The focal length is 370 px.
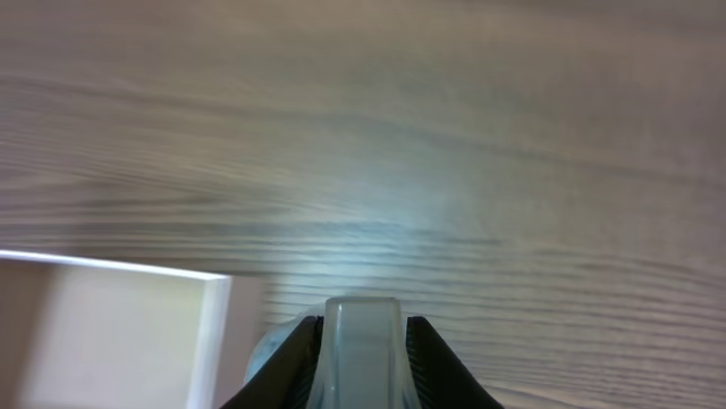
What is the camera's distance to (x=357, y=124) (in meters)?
0.353

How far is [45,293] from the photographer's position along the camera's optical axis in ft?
1.043

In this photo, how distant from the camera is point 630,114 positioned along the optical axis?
1.162 ft

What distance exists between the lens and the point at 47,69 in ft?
1.204

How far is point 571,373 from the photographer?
0.303 metres

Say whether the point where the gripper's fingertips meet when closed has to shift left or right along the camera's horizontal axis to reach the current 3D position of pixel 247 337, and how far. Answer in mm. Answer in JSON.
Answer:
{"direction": "left", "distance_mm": 89}

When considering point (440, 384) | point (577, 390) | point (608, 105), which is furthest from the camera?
point (608, 105)

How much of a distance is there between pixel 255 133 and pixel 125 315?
0.196 meters

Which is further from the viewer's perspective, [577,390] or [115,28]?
[115,28]

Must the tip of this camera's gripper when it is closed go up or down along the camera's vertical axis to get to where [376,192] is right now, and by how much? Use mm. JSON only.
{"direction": "up", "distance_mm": 44}

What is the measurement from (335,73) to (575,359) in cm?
33.6

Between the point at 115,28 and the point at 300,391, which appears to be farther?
the point at 115,28

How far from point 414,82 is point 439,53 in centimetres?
4.1

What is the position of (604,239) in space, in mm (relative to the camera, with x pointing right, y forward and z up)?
(219, 327, -32)

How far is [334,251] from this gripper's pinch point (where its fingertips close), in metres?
0.233

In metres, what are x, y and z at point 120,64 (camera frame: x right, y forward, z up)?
(-0.241, 0.368, 0.140)

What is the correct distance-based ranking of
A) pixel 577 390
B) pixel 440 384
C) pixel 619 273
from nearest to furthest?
pixel 440 384 → pixel 577 390 → pixel 619 273

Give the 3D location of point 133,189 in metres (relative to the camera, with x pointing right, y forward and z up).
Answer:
(-0.210, 0.339, 0.013)

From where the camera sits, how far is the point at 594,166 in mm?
342

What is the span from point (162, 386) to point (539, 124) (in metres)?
0.408

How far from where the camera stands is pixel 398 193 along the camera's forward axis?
338 mm

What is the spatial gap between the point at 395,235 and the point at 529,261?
0.394 feet

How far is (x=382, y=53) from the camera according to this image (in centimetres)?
36.9

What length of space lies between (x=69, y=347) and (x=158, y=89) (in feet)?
0.803

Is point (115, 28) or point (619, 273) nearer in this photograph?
point (619, 273)

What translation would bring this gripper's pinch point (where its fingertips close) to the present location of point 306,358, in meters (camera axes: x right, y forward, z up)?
(-0.010, -0.021, 0.004)

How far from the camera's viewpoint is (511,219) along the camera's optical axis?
33.2 cm
